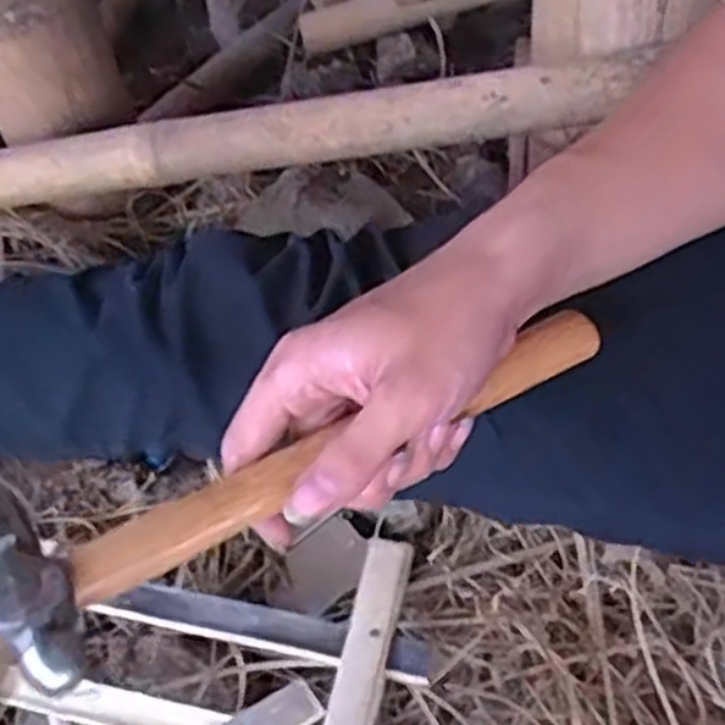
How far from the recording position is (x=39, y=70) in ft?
2.139

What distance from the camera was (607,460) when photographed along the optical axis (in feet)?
1.494

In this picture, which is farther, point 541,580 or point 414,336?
point 541,580

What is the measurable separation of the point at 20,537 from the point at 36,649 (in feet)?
0.143

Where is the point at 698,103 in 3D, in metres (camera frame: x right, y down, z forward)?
(0.150, -0.116, 0.407)

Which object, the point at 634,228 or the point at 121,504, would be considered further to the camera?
the point at 121,504

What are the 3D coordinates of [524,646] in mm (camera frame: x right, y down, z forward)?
(97, 171, 555)

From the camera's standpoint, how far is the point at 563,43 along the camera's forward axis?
648 millimetres

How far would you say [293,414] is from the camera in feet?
1.181

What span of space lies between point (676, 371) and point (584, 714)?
228 millimetres

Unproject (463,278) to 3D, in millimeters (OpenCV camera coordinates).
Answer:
(39, -32, 353)

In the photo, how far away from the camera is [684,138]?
15.75 inches

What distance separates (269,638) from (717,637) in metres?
0.274

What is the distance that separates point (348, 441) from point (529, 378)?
103 millimetres

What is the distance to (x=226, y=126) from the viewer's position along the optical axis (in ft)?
1.939

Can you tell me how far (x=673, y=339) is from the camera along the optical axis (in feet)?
1.407

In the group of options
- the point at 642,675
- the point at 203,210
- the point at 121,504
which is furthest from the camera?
the point at 203,210

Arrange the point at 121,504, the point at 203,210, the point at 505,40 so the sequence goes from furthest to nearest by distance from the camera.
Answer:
the point at 505,40 → the point at 203,210 → the point at 121,504

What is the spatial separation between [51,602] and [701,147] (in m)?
0.319

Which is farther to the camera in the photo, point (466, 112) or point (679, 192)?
point (466, 112)

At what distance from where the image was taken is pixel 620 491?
1.508 feet

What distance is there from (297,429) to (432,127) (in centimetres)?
26.5

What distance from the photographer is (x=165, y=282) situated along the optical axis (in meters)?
0.504
